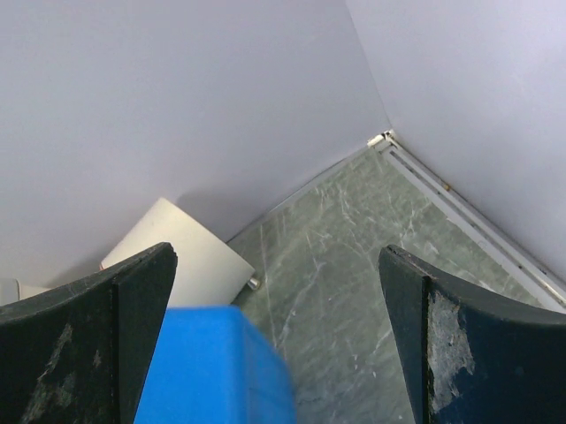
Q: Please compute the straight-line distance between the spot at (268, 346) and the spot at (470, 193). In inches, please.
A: 18.5in
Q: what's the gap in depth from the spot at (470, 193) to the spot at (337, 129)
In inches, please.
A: 5.9in
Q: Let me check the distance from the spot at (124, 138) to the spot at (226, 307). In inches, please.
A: 17.9in
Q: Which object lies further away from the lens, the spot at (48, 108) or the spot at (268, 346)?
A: the spot at (48, 108)
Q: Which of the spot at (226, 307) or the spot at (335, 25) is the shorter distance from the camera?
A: the spot at (226, 307)
